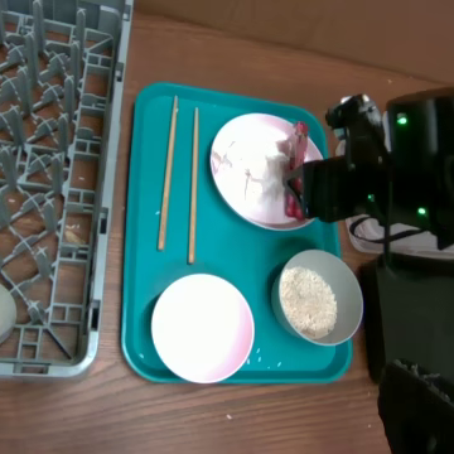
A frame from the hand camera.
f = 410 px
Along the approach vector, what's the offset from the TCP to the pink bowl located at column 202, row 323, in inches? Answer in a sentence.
Moving straight along its axis, the tool tip reaches the level of the pink bowl located at column 202, row 323 after 12.3 in.
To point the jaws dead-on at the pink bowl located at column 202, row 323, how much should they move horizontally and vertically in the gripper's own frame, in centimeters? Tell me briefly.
You'd move 2.0 cm to the right and 24.1 cm down.
